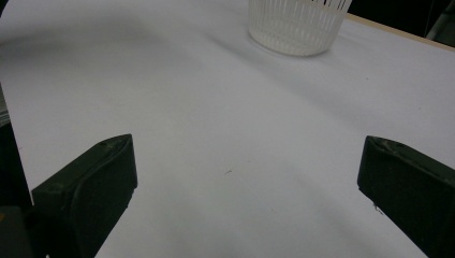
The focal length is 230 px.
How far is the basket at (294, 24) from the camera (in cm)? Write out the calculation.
Actual size ≈ 12.0 cm
Edge pixels: (248, 28), (339, 28)
Size in pixels = 339 - 248 = 91 px
Distance from the camera = focal length × actual size / size in pixels = 230 × 12.0 / 91 = 30.3 cm
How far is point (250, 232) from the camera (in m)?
0.145
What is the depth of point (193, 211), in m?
0.153
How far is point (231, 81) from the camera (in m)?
0.265
